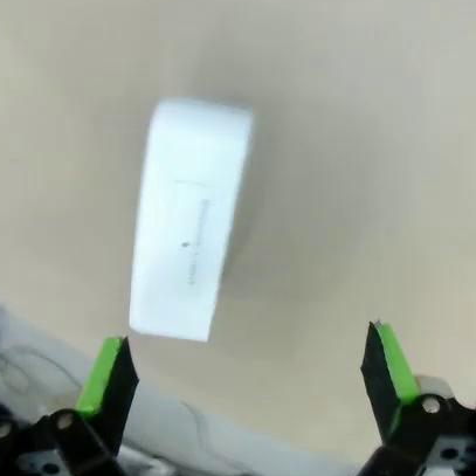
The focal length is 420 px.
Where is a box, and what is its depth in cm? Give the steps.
Location: (192, 219)
Opposite edges: (137, 211), (231, 227)
Span in pixels = sqrt((231 - 137)**2 + (227 - 211)**2) = 95 px
True span ~ 5.0 cm
Depth = focal length * true span / span in pixels = 420 * 5.0 / 95 = 22.1 cm
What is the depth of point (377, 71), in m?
0.246
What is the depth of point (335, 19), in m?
0.239
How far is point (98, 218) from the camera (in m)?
0.303
